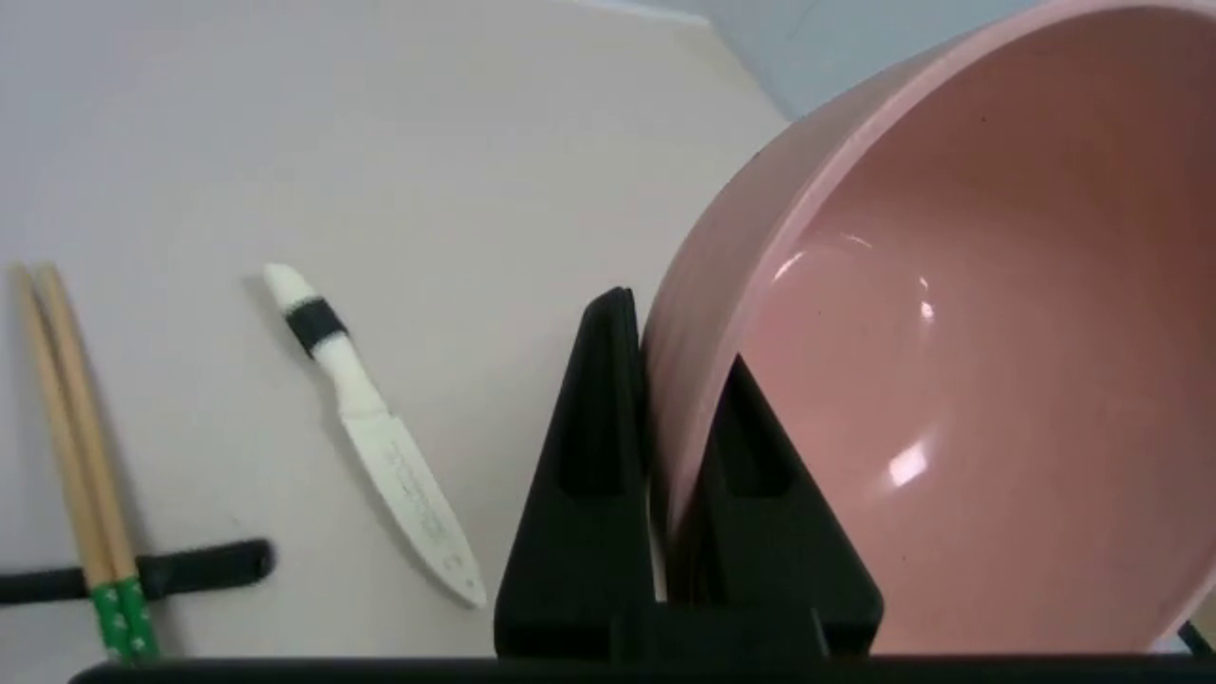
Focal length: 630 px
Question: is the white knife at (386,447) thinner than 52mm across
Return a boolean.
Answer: true

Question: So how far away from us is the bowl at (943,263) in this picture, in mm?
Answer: 155mm

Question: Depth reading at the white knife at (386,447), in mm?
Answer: 303mm

